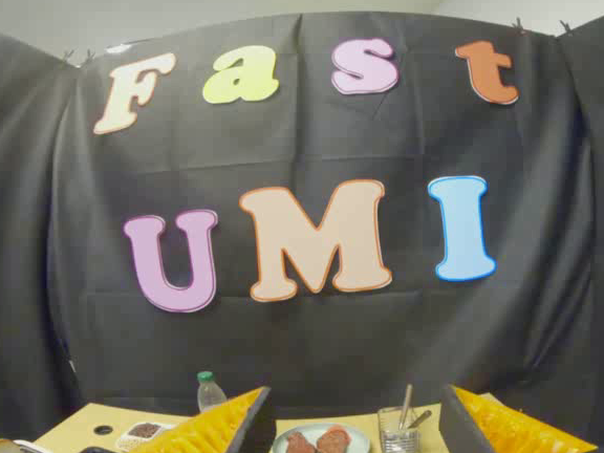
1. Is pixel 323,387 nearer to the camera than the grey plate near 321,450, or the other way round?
That's the grey plate near 321,450.
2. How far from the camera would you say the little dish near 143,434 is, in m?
Roughly 0.612 m.
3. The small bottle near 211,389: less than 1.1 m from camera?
yes
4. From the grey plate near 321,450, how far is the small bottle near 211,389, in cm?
My estimate is 26.7 cm.
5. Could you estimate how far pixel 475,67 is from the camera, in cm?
92.8 cm.
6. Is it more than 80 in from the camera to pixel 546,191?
no
